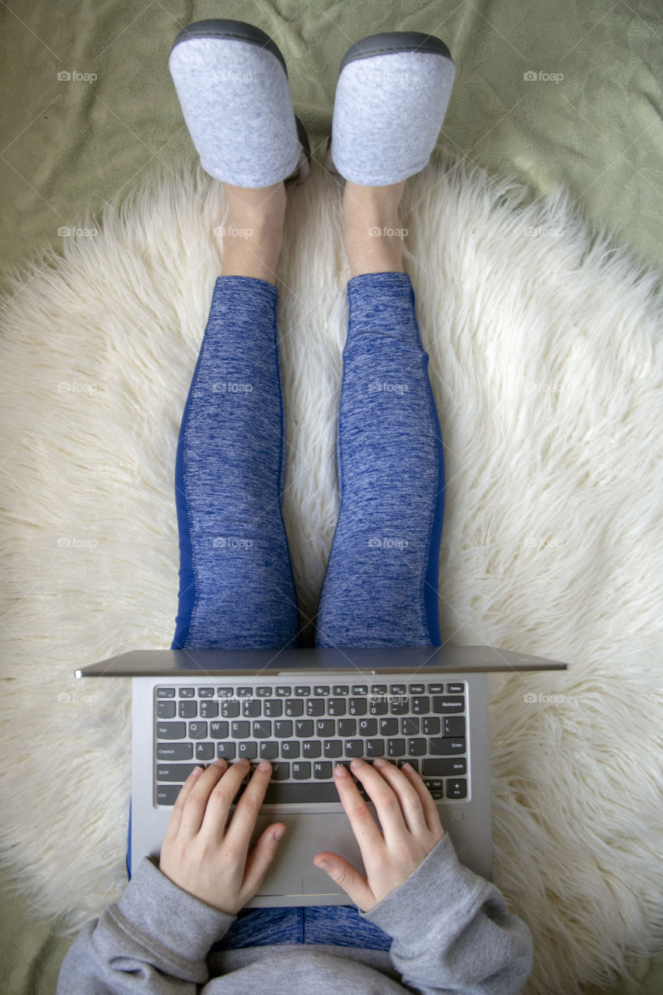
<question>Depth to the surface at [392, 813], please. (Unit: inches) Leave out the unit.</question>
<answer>22.6</answer>
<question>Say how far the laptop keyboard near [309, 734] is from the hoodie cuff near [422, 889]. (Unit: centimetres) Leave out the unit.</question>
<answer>14.2</answer>
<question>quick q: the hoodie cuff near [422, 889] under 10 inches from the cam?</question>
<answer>No.</answer>
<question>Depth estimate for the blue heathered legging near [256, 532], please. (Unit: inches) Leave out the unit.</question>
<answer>28.8</answer>
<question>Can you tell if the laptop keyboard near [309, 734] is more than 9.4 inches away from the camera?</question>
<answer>Yes.</answer>
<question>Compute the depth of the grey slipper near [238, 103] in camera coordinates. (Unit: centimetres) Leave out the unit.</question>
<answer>67.9</answer>
